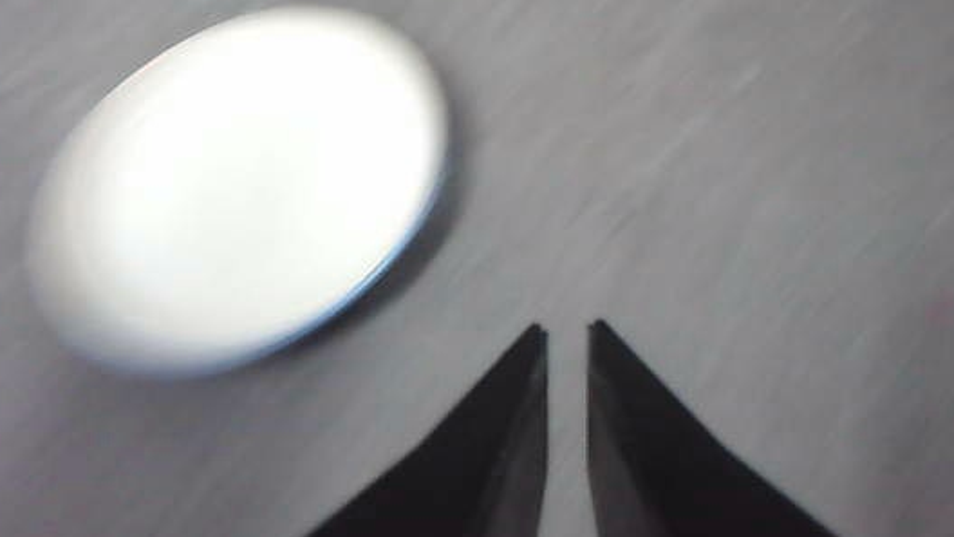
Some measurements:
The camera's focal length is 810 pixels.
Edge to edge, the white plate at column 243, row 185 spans 25.2 cm.
